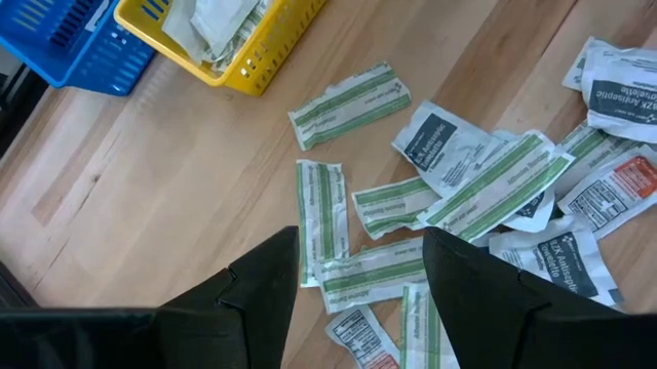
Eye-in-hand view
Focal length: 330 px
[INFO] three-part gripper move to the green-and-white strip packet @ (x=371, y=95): right by 17 mm, up by 36 mm and forward by 142 mm
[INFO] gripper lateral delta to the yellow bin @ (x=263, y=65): left by 58 mm
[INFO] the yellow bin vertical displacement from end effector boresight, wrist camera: up by 57 mm
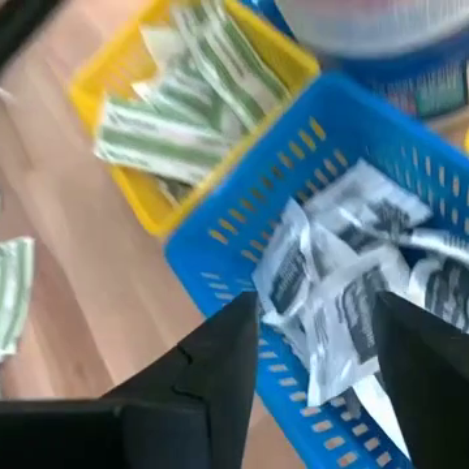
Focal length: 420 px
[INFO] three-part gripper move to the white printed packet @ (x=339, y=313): right by 12 mm, down by 32 mm and forward by 49 mm
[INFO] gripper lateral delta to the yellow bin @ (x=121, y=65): left by 119 mm
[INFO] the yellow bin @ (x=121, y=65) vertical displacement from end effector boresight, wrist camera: up by 63 mm
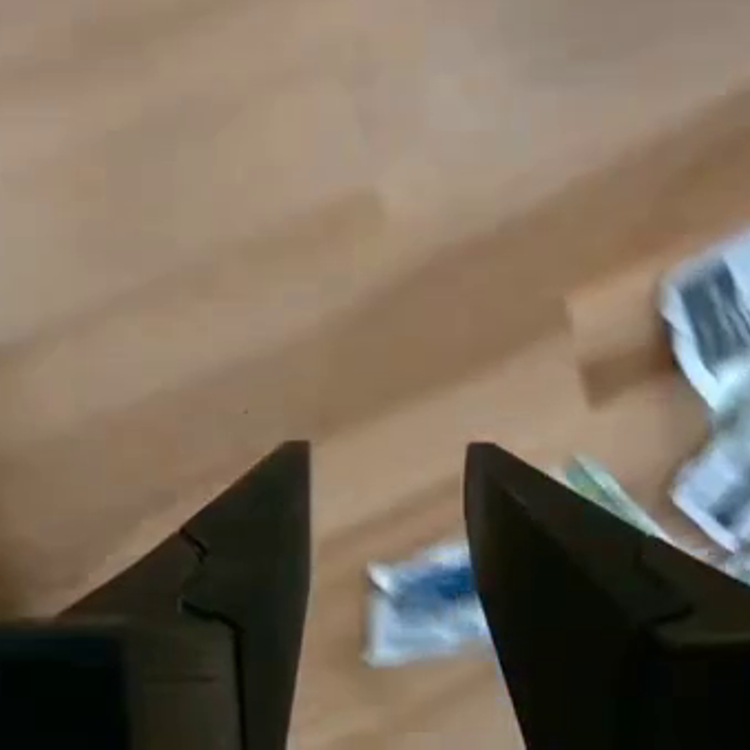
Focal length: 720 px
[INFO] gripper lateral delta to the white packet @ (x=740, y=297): right by 130 mm
